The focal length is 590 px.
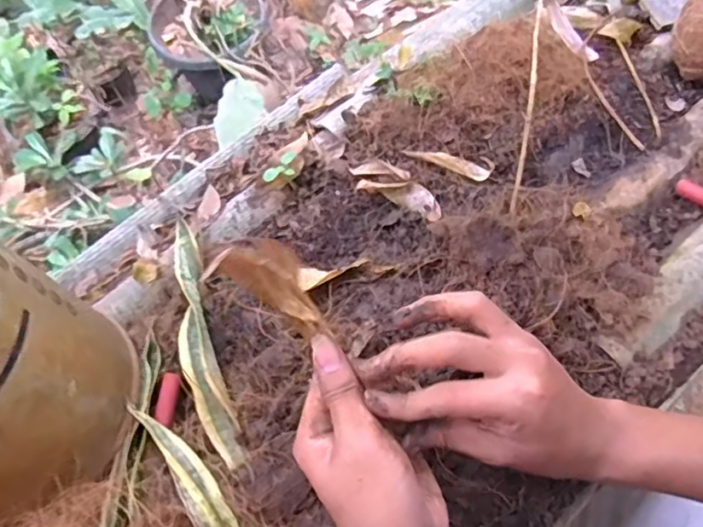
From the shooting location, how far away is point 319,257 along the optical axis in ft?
1.59

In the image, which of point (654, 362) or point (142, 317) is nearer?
point (654, 362)

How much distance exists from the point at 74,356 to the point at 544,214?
13.06 inches

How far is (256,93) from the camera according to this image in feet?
5.27

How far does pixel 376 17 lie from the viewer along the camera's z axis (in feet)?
6.74

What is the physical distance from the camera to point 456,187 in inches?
18.43

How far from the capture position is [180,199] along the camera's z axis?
0.56 metres

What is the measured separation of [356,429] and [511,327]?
3.83 inches

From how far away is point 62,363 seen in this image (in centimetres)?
40.2

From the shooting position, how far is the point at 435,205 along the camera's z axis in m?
0.48

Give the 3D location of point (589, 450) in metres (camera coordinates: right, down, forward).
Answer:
(0.130, 0.103, 0.300)

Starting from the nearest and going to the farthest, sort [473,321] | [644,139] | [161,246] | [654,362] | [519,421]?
[519,421]
[473,321]
[654,362]
[644,139]
[161,246]

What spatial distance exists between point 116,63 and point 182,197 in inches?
66.79

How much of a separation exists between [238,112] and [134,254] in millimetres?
1110

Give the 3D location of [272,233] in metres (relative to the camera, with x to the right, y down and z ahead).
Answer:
(-0.061, -0.024, 0.518)

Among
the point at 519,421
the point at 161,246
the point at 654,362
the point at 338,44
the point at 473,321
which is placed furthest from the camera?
the point at 338,44

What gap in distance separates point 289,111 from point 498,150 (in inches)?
8.01

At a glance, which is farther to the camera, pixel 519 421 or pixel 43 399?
pixel 43 399

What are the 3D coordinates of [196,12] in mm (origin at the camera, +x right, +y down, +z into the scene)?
(-398, -676, 1784)

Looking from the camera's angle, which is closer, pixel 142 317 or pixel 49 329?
pixel 49 329

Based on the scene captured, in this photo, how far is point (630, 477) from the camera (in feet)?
1.00

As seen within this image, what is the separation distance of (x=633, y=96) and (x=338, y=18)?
5.817 feet

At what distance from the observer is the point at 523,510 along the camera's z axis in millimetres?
353
